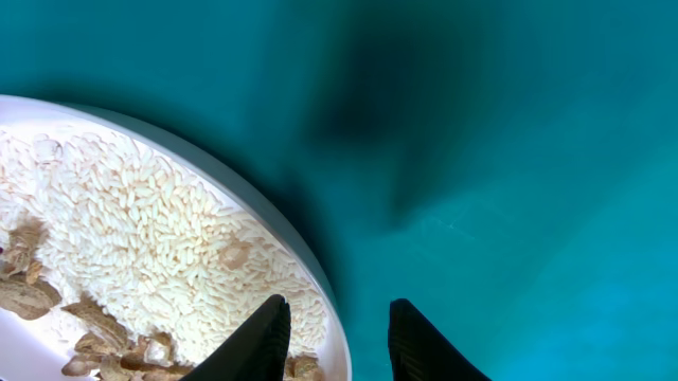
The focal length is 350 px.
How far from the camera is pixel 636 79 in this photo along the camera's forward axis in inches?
3.19

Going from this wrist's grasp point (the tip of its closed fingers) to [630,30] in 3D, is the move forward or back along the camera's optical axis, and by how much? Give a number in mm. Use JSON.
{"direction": "back", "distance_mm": 18}

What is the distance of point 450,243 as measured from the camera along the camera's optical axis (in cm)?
11.2

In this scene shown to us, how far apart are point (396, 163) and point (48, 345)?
0.192 metres

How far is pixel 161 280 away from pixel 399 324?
3.66 inches

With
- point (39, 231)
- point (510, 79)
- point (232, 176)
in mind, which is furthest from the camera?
point (39, 231)

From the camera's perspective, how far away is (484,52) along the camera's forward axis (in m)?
0.084

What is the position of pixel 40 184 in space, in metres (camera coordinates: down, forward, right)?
(-0.002, 0.123, -0.108)

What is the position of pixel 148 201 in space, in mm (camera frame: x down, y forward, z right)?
(3, 115, -64)

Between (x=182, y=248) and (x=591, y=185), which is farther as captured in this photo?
(x=182, y=248)

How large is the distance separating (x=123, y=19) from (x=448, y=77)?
0.091 meters

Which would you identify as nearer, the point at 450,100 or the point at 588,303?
the point at 450,100

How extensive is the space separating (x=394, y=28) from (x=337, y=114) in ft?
0.089

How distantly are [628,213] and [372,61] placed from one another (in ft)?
0.276

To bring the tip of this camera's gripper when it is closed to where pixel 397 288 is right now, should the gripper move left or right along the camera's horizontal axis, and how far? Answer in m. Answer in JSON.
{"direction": "right", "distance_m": 0.022}

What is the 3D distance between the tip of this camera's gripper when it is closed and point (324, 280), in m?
0.024

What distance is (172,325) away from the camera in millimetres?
138

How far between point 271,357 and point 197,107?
74mm

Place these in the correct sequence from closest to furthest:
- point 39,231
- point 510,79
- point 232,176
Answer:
point 510,79 → point 232,176 → point 39,231

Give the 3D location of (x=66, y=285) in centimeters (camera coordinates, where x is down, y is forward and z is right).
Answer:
(3.9, 14.3, -11.5)

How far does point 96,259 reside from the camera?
13.0cm

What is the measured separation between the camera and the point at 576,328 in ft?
0.394

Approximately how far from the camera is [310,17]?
0.087 metres

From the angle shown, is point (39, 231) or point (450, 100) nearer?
point (450, 100)

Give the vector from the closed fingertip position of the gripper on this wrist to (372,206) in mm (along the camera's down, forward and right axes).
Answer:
(-29, 16, 11)

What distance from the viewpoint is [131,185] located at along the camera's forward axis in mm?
114

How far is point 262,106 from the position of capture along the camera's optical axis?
0.101 meters
